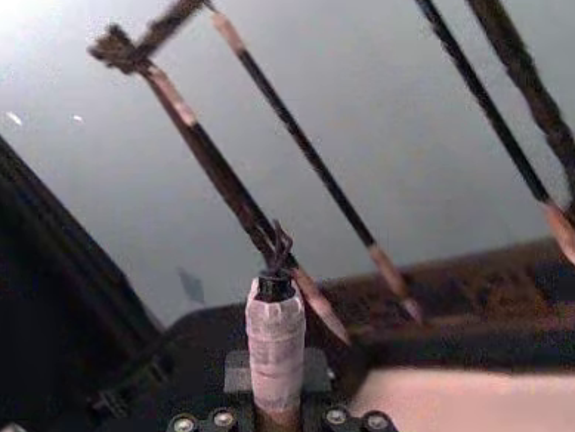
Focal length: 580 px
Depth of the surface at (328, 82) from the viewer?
Approximately 55.7 centimeters
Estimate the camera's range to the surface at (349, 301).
Approximately 45.8 centimeters
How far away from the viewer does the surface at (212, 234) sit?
Approximately 83.7 centimeters
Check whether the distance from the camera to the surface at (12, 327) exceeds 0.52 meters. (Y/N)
Y
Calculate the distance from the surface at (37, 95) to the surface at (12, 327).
Approximately 40.1 centimeters
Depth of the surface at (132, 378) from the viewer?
Approximately 44.7 centimeters
